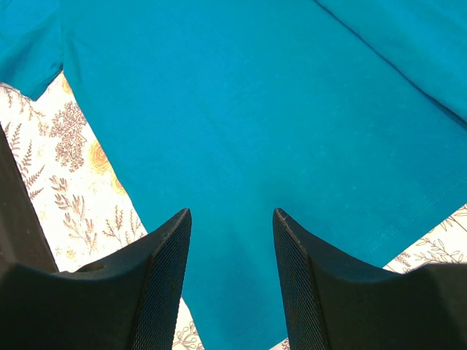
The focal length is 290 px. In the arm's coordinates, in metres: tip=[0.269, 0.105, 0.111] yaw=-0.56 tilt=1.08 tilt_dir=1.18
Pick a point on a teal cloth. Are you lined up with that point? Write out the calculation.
Teal cloth: at (230, 109)
Spot straight below the gripper: (266, 221)
Gap right in the image ≈ -0.032 m
Gap up in the image ≈ 0.102 m
Image right, in the arm's axes = (cos(yaw), sin(yaw)) = (cos(-0.56), sin(-0.56)) = (0.847, -0.531)
Image up, in the arm's axes = (-sin(yaw), cos(yaw)) = (0.531, 0.847)
Move = gap right × image right + gap up × image up = -0.032 × (0.847, -0.531) + 0.102 × (0.531, 0.847) = (0.027, 0.103) m
Target = tip + move = (0.269, 0.105) + (0.027, 0.103) = (0.296, 0.208) m
Length of the move = √(0.027² + 0.103²) = 0.106 m
Lined up (within 0.02 m)? 0.106 ≥ 0.02, so no
